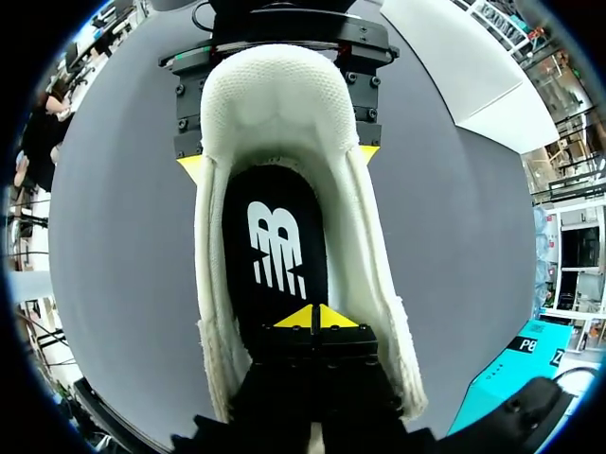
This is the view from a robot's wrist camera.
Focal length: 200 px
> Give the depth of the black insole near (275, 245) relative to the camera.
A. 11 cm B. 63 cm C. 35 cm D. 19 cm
A
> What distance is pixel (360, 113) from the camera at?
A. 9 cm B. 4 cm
A
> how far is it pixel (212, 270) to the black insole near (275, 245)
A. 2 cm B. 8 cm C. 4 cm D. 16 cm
C
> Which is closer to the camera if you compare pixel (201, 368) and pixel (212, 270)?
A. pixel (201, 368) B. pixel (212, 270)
B
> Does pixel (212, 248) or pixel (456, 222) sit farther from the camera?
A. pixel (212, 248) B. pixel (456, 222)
B
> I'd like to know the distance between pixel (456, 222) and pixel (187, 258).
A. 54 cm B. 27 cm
B
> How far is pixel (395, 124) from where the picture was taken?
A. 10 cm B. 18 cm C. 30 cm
B
